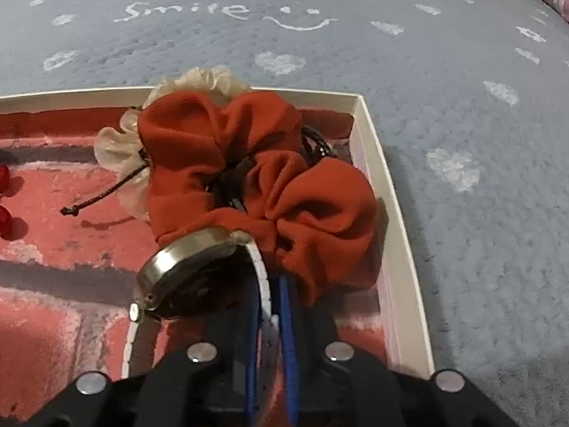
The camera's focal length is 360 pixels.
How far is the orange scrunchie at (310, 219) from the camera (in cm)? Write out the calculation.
Real span ≈ 9.9 cm
Opposite edges: (141, 138), (373, 233)
Span in pixels = sqrt((373 - 141)^2 + (233 - 138)^2) = 251 px
Depth = focal length * real span / span in pixels = 360 * 9.9 / 251 = 14.2 cm
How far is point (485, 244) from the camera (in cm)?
16.4
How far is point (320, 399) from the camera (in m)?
0.066
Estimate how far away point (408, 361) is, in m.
0.107
